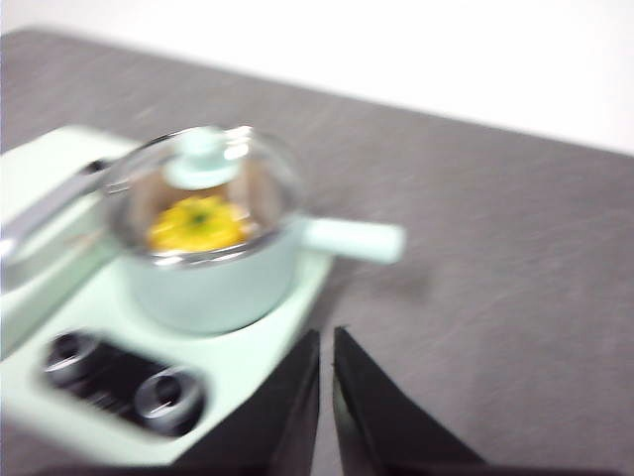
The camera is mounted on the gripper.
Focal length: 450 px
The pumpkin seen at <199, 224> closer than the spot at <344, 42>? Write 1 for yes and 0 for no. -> 1
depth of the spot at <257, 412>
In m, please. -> 0.080 metres
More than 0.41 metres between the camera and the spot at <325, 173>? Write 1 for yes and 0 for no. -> 1
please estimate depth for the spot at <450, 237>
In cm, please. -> 53.3 centimetres
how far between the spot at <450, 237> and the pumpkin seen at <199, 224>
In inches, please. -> 11.8 inches
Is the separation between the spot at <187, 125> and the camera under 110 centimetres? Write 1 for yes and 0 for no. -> 1
